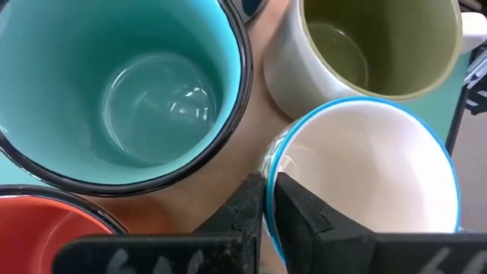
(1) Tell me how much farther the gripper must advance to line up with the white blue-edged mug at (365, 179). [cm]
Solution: I'd say 2.9 centimeters.
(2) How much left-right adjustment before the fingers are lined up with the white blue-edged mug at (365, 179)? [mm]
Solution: Around 59 millimeters right.
